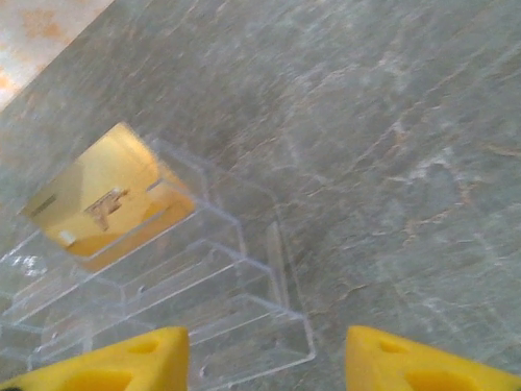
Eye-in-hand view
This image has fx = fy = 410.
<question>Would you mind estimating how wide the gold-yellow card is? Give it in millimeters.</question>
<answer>My estimate is 54 mm.</answer>
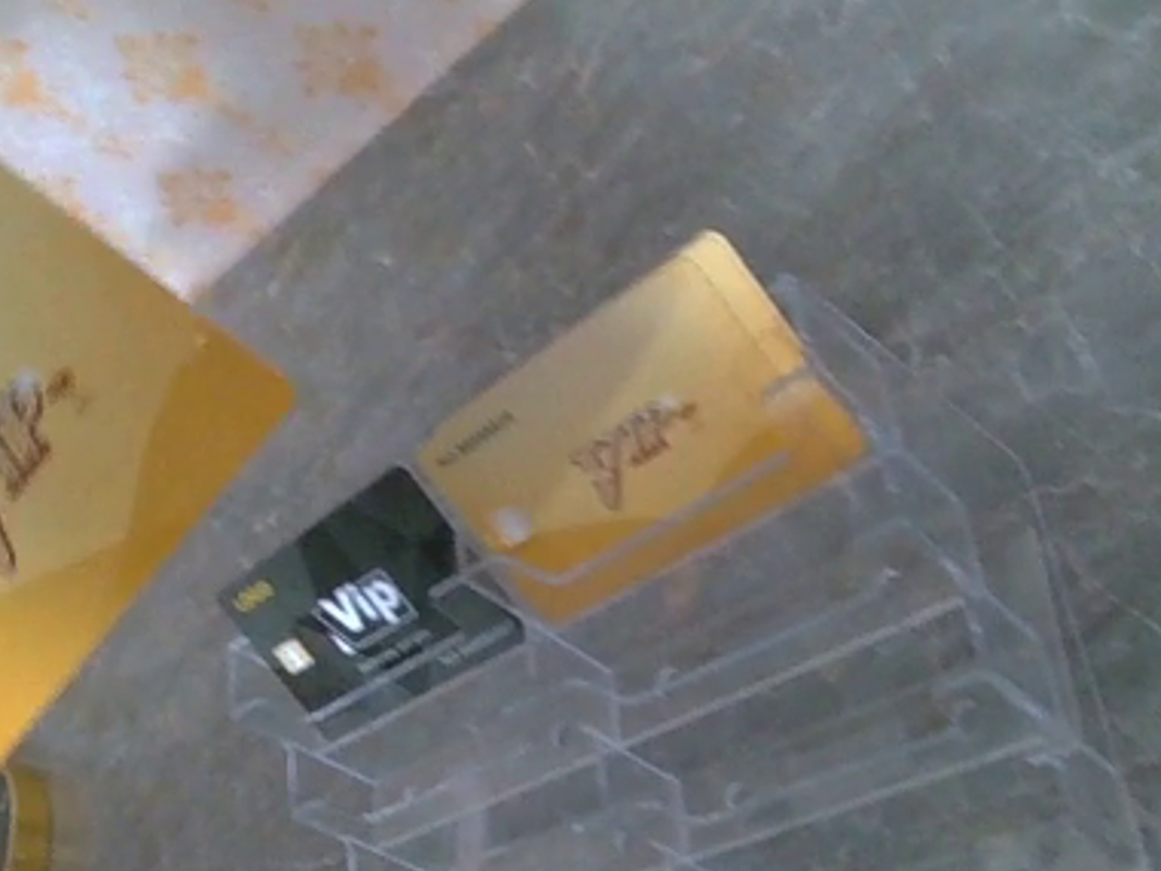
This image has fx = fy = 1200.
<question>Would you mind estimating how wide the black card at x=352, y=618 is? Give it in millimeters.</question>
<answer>My estimate is 53 mm.</answer>
